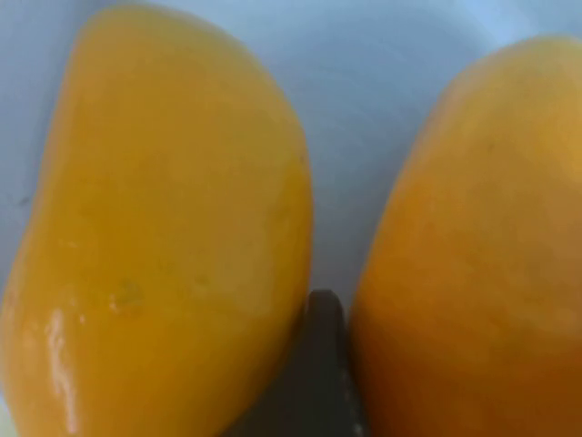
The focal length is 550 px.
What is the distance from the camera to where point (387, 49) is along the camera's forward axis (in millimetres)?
159

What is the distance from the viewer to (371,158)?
15.7 centimetres

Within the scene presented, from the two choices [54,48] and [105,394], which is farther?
[54,48]

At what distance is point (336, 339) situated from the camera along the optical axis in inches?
3.76

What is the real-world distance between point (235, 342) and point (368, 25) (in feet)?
0.342

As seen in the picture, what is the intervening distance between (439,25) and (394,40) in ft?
0.044

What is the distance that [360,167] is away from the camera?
15.7 cm

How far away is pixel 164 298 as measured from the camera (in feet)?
0.326

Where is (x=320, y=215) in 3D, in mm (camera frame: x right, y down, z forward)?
(11, -3, 156)

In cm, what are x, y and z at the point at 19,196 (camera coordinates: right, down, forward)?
(-7.2, -0.8, 15.0)

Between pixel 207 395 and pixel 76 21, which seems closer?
pixel 207 395

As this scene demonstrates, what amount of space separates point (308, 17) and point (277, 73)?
1.9 cm

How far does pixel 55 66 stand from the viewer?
0.151 m

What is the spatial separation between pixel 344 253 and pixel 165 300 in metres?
0.068

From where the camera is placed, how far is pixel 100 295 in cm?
9.8

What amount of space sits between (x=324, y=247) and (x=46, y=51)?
0.093 meters

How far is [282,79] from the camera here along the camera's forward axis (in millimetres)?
159

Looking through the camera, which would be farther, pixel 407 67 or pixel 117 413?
pixel 407 67

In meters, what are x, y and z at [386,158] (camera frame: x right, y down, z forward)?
(0.029, -0.019, 0.157)

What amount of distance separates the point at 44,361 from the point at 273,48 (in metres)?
0.105

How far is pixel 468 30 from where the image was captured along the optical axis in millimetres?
158
